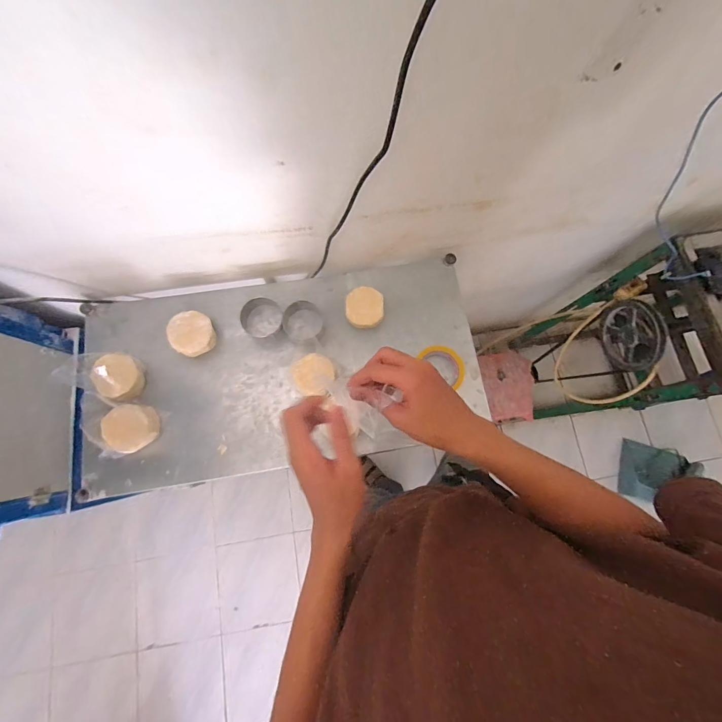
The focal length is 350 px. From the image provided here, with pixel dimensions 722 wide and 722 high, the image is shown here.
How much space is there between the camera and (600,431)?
1482 mm

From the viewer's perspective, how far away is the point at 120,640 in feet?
4.34

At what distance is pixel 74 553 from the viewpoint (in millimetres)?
1441

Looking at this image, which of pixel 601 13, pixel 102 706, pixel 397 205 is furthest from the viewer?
pixel 102 706

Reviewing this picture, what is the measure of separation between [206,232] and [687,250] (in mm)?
930

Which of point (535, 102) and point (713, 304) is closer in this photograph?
point (535, 102)

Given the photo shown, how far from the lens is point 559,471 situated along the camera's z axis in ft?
1.17

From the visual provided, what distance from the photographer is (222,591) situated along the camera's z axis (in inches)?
51.74

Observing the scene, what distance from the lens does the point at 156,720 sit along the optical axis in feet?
4.02

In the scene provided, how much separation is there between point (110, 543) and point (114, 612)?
0.26 meters

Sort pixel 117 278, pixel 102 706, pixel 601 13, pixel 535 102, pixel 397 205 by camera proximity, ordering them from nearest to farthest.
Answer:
pixel 601 13 < pixel 535 102 < pixel 397 205 < pixel 117 278 < pixel 102 706

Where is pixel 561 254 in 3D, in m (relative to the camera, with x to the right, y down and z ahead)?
(0.622, -0.332, 1.076)

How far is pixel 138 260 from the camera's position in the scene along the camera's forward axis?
631mm

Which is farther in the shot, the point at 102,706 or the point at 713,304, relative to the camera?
the point at 102,706

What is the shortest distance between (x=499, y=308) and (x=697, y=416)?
1046 millimetres

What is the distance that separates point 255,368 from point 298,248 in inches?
9.98

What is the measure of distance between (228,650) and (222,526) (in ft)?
1.38

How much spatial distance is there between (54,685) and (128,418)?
1.53 meters

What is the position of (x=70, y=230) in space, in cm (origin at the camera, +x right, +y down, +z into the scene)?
(-45.1, -20.2, 53.8)

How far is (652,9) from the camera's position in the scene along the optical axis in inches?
13.61

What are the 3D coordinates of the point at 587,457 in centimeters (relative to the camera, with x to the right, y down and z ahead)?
(93.3, 39.8, 142.7)

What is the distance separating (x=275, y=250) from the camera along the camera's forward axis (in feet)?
2.16

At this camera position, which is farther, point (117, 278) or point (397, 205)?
point (117, 278)
